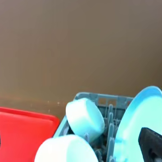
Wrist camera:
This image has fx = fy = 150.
> How much lateral travel brings the tool tip in line with the plate at pixel (145, 121)?
A. right: 0.159 metres
B. left: 0.159 metres
A.
> Is the bowls at pixel (84, 119) leftward or rightward of the gripper?
A. right
B. left
A.
> Determine the axial distance between the fingertips and the bowls at pixel (84, 119).
A. 0.198 metres
B. 0.093 metres
A.
> how far ahead along the gripper direction is the plate at pixel (145, 121)
A. 0.084 metres
B. 0.041 metres
C. 0.172 metres
C.
